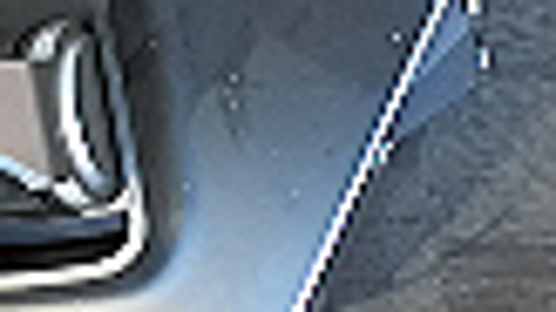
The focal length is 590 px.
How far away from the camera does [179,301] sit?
0.433 m

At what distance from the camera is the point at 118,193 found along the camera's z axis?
15.33 inches

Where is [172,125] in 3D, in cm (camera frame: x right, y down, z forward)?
(-8.0, -2.3, 44.5)

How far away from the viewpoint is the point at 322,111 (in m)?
0.428

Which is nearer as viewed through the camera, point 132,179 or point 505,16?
point 132,179

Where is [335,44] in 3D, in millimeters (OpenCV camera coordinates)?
(38, -78, 424)

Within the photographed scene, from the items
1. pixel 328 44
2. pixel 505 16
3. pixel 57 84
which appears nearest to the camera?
pixel 57 84

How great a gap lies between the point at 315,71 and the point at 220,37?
7.4cm

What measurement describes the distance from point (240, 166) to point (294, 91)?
0.067 m

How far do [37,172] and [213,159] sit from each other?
5.93 inches

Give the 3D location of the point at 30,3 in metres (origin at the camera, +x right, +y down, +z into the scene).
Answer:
(-0.208, -0.129, 0.470)

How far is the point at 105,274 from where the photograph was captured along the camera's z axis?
1.361 feet

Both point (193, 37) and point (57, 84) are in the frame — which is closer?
point (57, 84)

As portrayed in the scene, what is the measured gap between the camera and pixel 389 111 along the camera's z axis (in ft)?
1.352

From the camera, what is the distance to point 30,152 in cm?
31.3

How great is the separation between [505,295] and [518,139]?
18.1cm

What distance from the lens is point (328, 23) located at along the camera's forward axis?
0.424 meters

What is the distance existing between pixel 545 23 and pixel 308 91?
358 mm

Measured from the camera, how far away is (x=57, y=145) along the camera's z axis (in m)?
0.334

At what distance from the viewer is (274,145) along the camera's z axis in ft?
1.424

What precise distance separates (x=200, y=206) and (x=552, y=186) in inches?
17.42

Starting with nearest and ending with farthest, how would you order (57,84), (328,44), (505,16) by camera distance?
(57,84) → (328,44) → (505,16)

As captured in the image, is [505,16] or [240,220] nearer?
[240,220]
